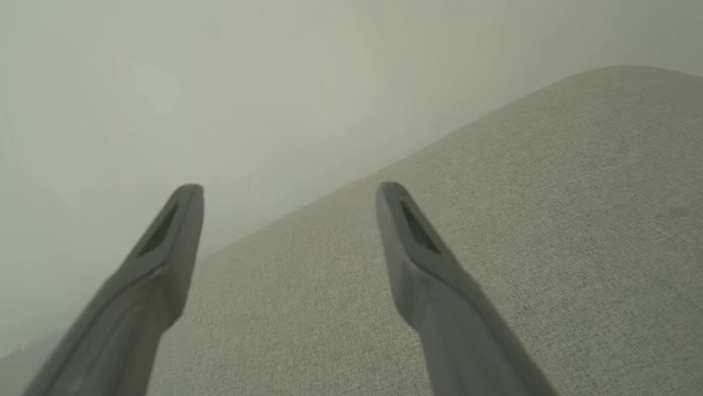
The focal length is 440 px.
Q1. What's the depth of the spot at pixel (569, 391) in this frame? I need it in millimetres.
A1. Its depth is about 219 millimetres.

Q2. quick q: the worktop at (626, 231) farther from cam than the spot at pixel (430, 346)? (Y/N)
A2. Y

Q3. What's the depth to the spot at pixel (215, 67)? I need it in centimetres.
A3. Its depth is about 53.3 centimetres.

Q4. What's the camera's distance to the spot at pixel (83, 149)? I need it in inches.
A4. Maybe 22.2 inches.

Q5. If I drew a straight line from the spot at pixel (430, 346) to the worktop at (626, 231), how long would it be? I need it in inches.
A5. Close to 9.4 inches.

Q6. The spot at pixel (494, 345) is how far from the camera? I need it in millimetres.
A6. The camera is 70 millimetres from the spot at pixel (494, 345).

